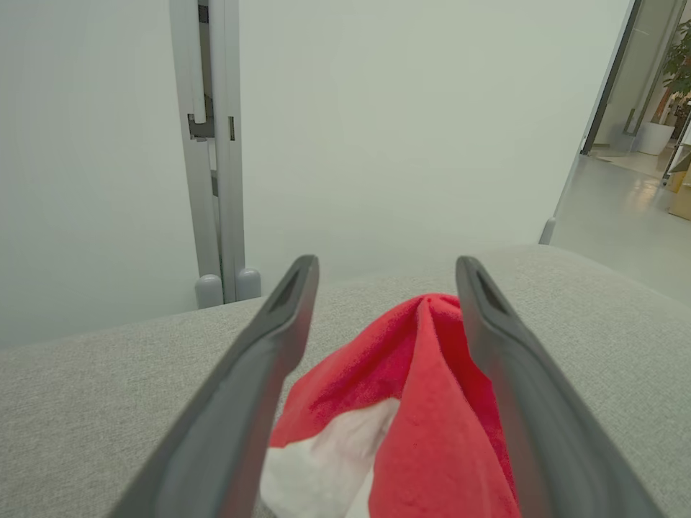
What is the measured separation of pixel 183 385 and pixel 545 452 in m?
0.256

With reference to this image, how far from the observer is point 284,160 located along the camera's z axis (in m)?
0.578

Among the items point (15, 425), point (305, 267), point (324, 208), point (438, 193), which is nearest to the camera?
point (305, 267)

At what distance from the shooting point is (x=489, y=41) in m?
0.651

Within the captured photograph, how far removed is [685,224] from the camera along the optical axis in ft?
6.587

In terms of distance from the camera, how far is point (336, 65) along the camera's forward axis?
544mm

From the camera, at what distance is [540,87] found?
0.771m

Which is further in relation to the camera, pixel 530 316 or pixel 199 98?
pixel 199 98

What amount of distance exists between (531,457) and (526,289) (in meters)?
0.412

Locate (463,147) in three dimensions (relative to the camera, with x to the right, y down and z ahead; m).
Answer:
(0.259, -0.244, 0.745)

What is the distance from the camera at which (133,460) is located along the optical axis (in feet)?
0.686

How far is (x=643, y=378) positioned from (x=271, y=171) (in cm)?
54.3

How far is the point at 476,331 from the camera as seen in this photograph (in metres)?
0.084

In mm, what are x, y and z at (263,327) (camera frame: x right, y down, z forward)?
(-18, 15, 81)

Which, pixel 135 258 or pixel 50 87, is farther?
pixel 135 258

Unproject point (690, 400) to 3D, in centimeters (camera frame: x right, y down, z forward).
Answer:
(31.0, 12.8, 28.3)

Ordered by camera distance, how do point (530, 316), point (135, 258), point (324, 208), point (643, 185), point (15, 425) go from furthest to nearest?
point (643, 185), point (324, 208), point (135, 258), point (530, 316), point (15, 425)

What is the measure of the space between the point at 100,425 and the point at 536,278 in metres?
0.473

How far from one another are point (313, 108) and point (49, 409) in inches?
19.17

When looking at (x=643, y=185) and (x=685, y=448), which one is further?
(x=643, y=185)

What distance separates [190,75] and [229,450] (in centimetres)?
52.2

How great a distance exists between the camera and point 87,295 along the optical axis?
21.07 inches

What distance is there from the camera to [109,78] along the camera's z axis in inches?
16.90
